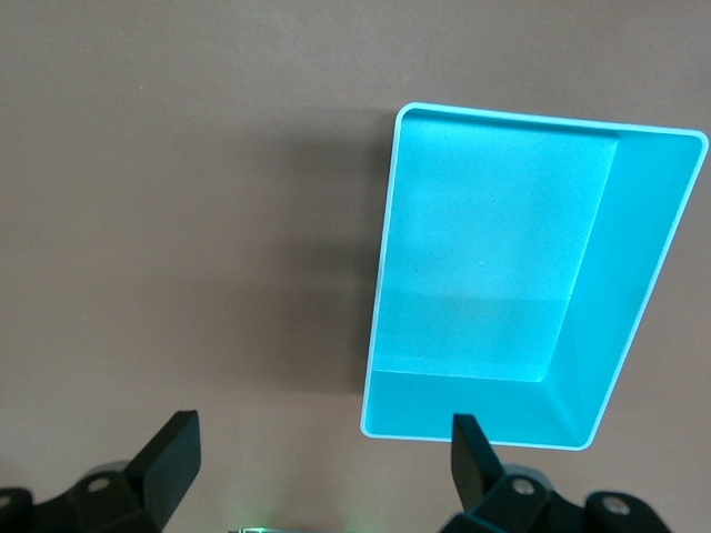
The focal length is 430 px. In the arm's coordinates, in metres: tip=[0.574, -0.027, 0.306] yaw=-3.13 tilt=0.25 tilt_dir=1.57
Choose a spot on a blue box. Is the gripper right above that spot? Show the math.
Blue box: pixel (529, 230)
Where the gripper would land: (345, 219)
Gap right in the picture ≈ 0.198 m
Gap up in the picture ≈ -0.014 m
Picture right, in the arm's axes = (cos(yaw), sin(yaw)) = (cos(-3.13), sin(-3.13)) = (-1.000, -0.012)
Picture up, in the arm's axes = (-sin(yaw), cos(yaw)) = (0.012, -1.000)
Move = gap right × picture right + gap up × picture up = 0.198 × (-1.000, -0.012) + (-0.014) × (0.012, -1.000) = (-0.198, 0.012) m
Goal = tip + move = (0.574, -0.027) + (-0.198, 0.012) = (0.376, -0.015) m
Length of the move = √((-0.198)² + 0.012²) = 0.198 m
Lined up (within 0.02 m)? 0.198 ≥ 0.02, so no
